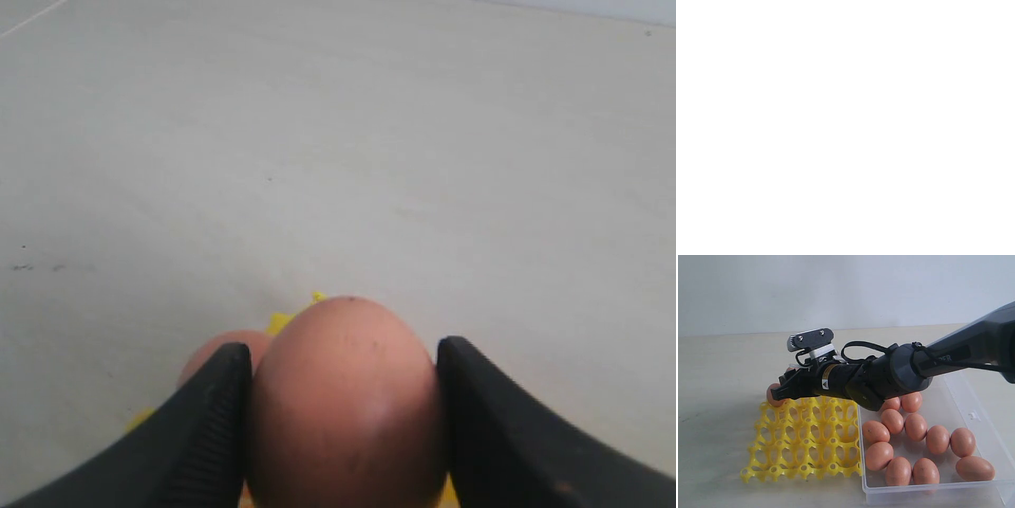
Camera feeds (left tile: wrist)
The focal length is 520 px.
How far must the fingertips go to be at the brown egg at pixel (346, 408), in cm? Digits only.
2.8
